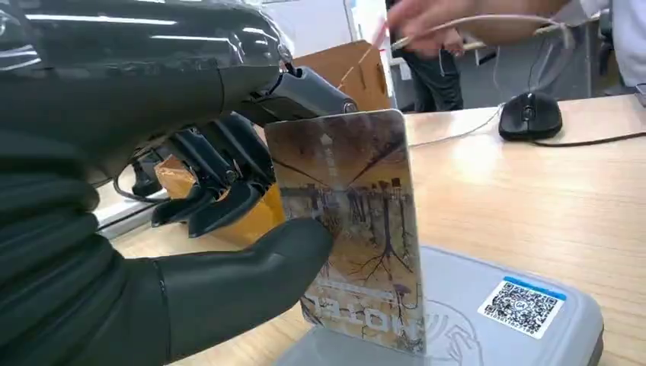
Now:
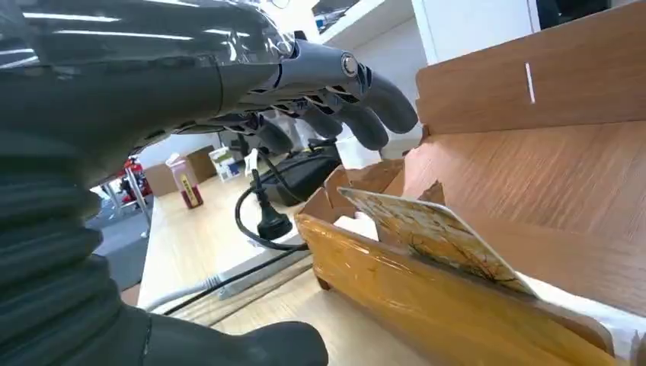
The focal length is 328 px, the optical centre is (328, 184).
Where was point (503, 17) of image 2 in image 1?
[336, 21]
